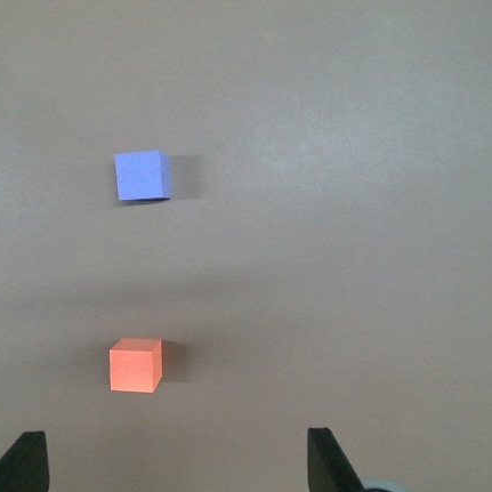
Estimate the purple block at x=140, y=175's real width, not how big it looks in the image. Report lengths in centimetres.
Around 7.4 centimetres
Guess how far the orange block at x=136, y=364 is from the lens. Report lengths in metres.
Around 0.619 metres
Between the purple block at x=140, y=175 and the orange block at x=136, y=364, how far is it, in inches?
Around 10.2 inches
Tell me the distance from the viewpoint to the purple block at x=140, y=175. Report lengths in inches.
Around 22.8 inches
